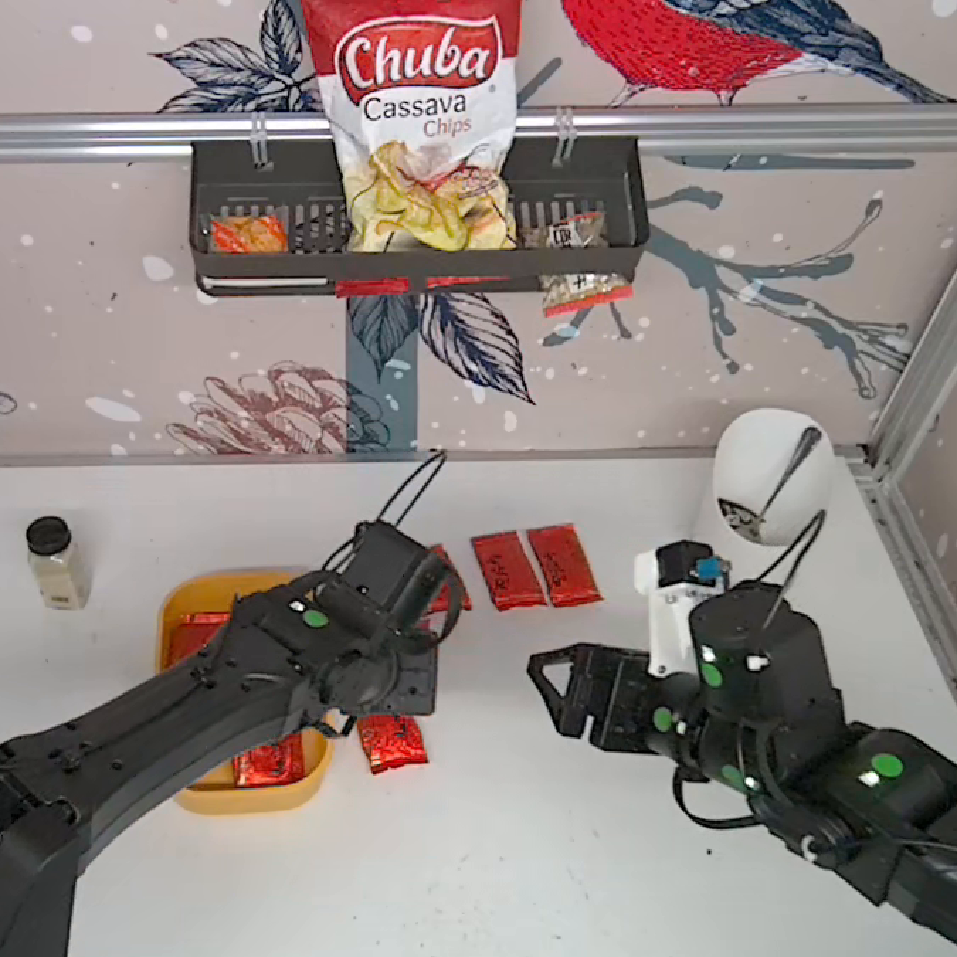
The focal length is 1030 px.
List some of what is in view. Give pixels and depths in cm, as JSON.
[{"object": "metal spoon", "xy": [749, 523], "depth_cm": 110.0}, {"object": "black cap spice jar", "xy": [60, 570], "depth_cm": 104.2}]
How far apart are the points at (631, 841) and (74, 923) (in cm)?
57.9
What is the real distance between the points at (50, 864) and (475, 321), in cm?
86.0
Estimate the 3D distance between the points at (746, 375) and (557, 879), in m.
0.649
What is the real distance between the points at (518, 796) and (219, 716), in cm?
45.9
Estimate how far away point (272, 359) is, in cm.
118.6
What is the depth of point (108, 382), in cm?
119.2
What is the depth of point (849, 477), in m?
1.214
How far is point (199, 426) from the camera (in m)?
1.244
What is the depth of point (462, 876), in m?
0.904
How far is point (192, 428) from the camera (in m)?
1.245
